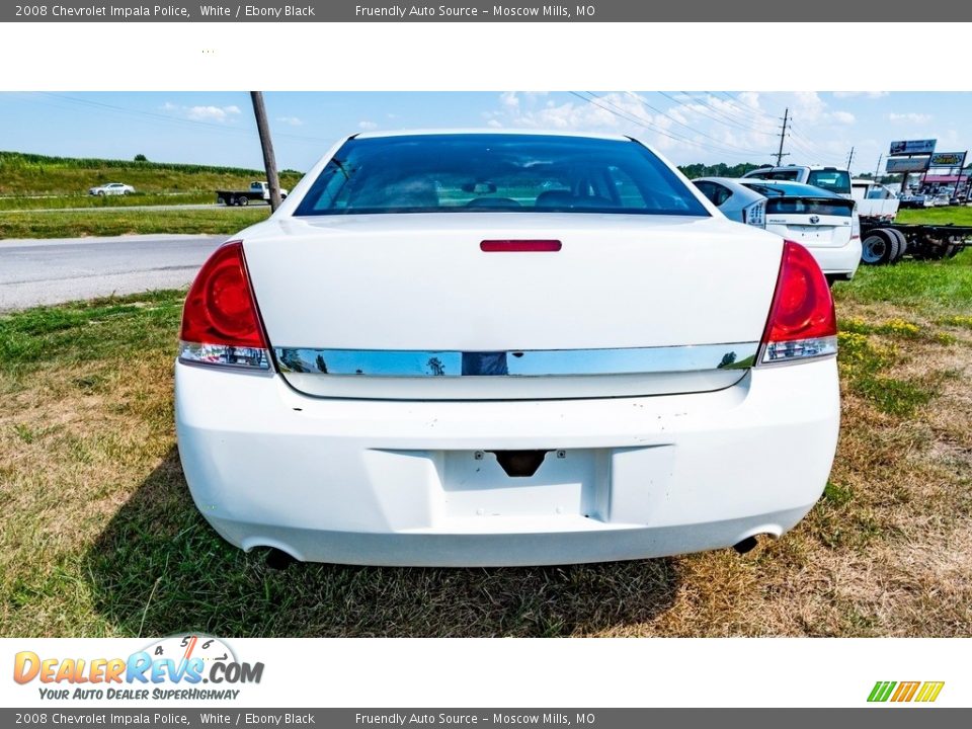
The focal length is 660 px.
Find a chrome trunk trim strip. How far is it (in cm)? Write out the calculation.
Position in the image: (516, 362)
Edge pixels: (277, 362), (755, 354)
Apparent size = sqrt((755 - 277)^2 + (362 - 354)^2) = 478 px
Physical size ≈ 130.8 cm
Distance = focal length * physical size / apparent size = 660 * 130.8 / 478 = 180.6 cm
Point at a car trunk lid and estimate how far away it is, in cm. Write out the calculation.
Position in the image: (511, 302)
Edge pixels: (256, 298), (766, 302)
Apparent size = sqrt((766 - 256)^2 + (302 - 298)^2) = 510 px
Physical size ≈ 139.5 cm
Distance = focal length * physical size / apparent size = 660 * 139.5 / 510 = 180.5 cm
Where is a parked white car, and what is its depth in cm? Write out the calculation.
Position in the image: (504, 363)
Edge pixels: (180, 358), (833, 363)
Apparent size = sqrt((833 - 180)^2 + (363 - 358)^2) = 653 px
Physical size ≈ 181.6 cm
Distance = focal length * physical size / apparent size = 660 * 181.6 / 653 = 183.5 cm
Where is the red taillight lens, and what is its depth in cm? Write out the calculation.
Position in the image: (223, 314)
Edge pixels: (221, 246), (225, 363)
Apparent size = sqrt((225 - 221)^2 + (363 - 246)^2) = 117 px
Physical size ≈ 33.5 cm
Distance = focal length * physical size / apparent size = 660 * 33.5 / 117 = 189.0 cm
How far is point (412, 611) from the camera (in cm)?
243.3
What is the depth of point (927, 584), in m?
2.51
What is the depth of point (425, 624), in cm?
238.4
